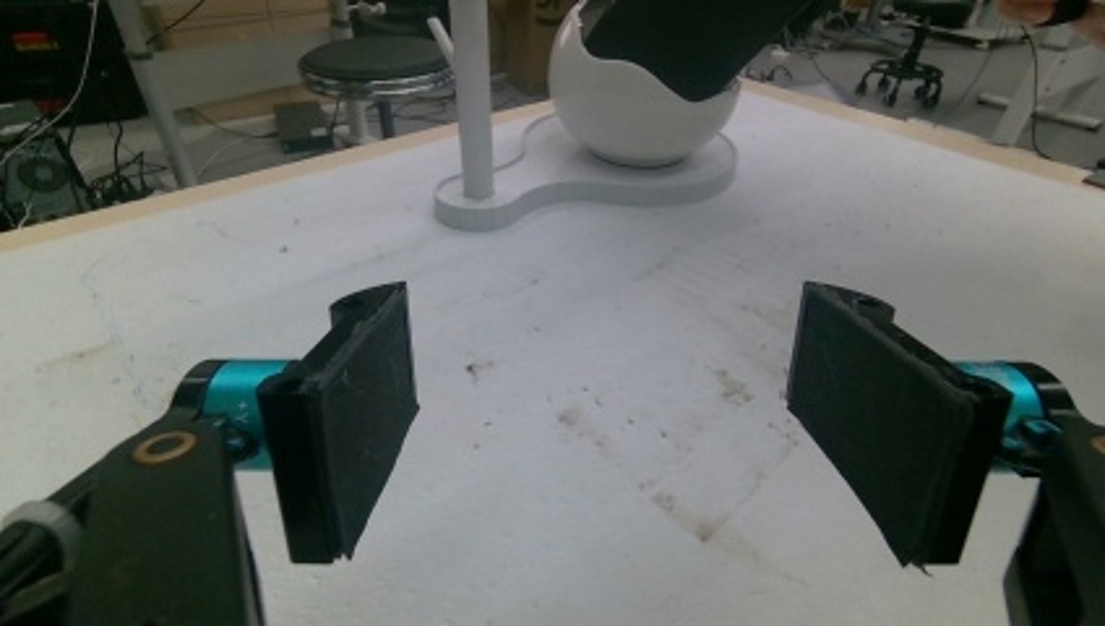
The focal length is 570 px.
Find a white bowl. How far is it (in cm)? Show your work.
Position in the image: (642, 126)
Edges: (553, 58), (707, 140)
Span in the image = √((707 - 553)² + (140 - 58)²) = 174 px
Actual span ≈ 11.8 cm
Distance from the camera = focal length · actual span / span in the image = 570 · 11.8 / 174 = 38.7 cm
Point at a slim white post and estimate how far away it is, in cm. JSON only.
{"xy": [478, 149], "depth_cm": 34.6}
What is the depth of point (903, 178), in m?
0.446
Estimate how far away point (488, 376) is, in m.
0.253
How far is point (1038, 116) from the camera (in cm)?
250.8
